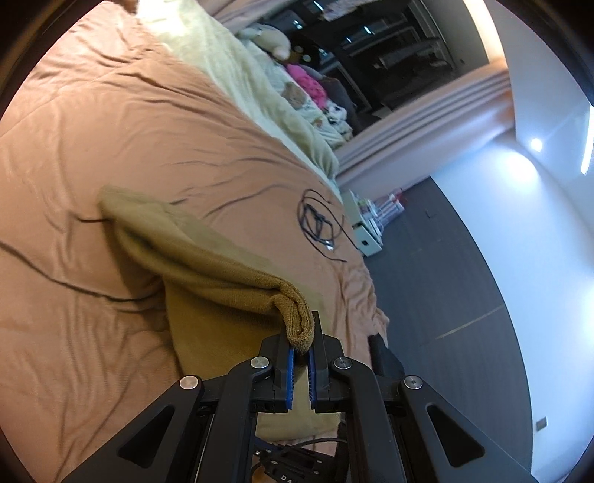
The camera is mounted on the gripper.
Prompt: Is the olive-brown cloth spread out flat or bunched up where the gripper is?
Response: Bunched up

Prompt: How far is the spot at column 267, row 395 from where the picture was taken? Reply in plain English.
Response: Measured from the camera, the spot at column 267, row 395 is 0.2 ft away.

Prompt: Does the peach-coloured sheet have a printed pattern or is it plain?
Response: Plain, with wrinkles

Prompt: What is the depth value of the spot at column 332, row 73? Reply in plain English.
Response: The camera sees the spot at column 332, row 73 at a depth of 5.8 ft.

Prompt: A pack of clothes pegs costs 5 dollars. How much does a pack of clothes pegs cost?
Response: A pack of clothes pegs costs 5 dollars.

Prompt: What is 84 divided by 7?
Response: 12

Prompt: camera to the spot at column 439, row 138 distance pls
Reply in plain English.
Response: The distance from the camera to the spot at column 439, row 138 is 4.6 ft.

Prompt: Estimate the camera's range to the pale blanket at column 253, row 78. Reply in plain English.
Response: From the viewpoint of this photo, the pale blanket at column 253, row 78 is 2.6 ft away.

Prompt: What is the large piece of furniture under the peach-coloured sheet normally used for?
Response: It is normally used for sleeping or resting on.

